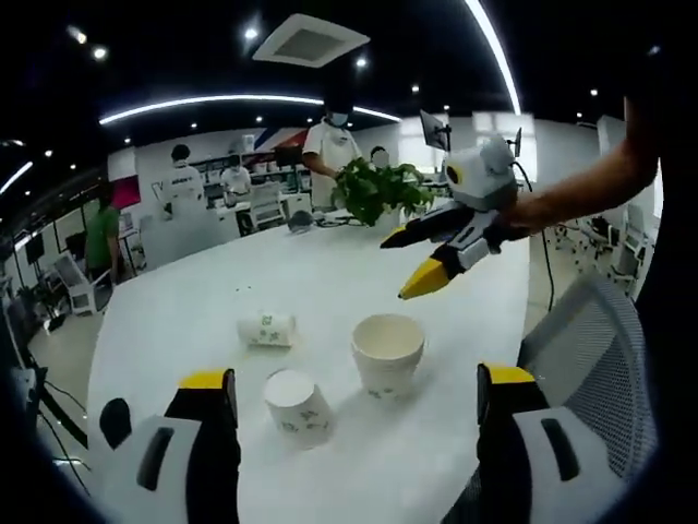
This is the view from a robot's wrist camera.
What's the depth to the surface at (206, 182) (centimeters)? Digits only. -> 412.8
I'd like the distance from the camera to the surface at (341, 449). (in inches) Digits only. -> 7.6
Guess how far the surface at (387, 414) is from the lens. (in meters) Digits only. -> 0.234
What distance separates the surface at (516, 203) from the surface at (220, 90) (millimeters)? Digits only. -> 4317
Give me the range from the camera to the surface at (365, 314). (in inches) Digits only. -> 17.2
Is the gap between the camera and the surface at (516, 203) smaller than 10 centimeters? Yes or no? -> no
